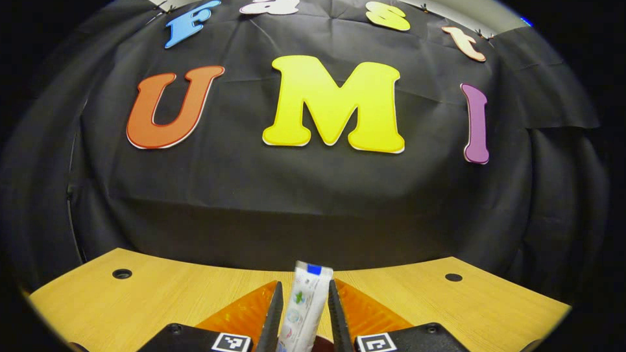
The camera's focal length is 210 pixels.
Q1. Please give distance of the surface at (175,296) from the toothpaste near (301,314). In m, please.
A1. 0.363m

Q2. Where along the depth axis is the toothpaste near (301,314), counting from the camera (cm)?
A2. 9.7cm

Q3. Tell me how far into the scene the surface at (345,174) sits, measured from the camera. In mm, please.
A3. 478mm

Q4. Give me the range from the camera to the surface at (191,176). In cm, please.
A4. 44.0cm

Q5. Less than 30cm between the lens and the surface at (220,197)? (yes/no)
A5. no

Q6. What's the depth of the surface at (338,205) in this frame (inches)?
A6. 19.0in

